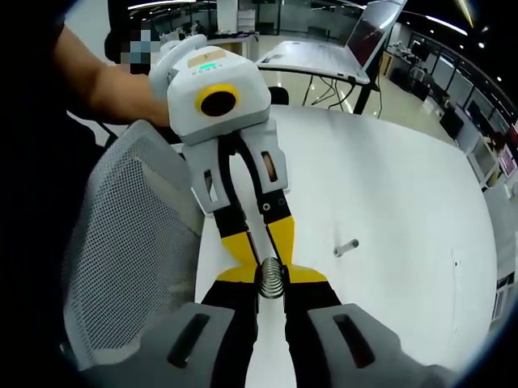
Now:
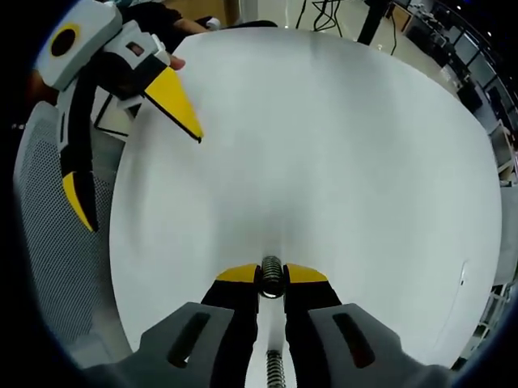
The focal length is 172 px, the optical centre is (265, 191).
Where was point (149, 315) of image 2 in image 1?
hidden
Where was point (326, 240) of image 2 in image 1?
[357, 236]
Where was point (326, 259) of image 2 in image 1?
[359, 246]
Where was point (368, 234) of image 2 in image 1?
[377, 232]
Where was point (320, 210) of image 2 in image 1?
[352, 221]
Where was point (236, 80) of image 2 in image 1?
[293, 151]
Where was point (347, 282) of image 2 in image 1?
[372, 258]
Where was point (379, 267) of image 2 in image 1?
[387, 249]
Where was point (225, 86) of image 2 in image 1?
[287, 155]
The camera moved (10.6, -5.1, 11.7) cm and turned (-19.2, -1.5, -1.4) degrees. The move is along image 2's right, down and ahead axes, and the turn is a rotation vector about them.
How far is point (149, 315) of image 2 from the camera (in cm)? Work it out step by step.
Same point in image 1: hidden, so can't triangulate
Depth by eye ≈ 12.2 cm
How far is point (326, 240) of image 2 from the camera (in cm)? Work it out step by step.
Same point in image 1: (357, 236)
Lens distortion: too large to triangulate
Depth by eye ≈ 14.2 cm
